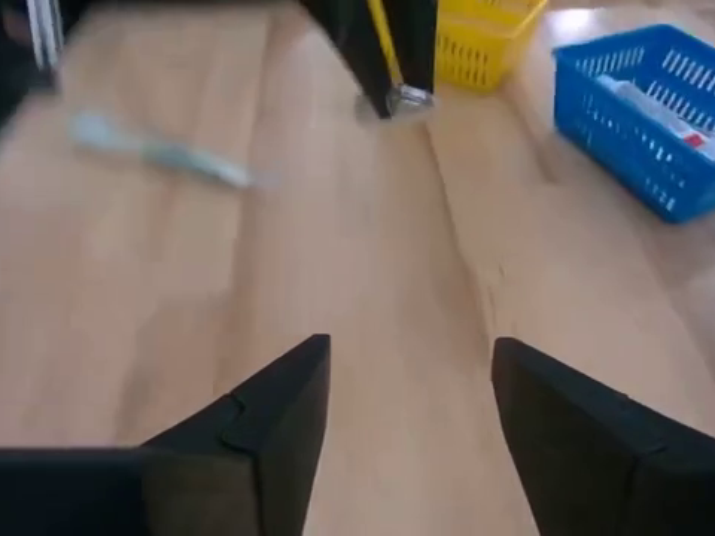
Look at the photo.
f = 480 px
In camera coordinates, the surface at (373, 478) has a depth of 21.1 centimetres.
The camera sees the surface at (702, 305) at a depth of 26.3 centimetres.
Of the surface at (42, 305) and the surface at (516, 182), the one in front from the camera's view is the surface at (42, 305).
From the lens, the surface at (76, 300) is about 28.0 centimetres away.
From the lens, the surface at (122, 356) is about 25.5 centimetres away.
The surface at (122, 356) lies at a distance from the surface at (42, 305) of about 6.5 centimetres.
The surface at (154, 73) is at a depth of 44.4 centimetres.
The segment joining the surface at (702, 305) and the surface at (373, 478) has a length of 20.7 centimetres.
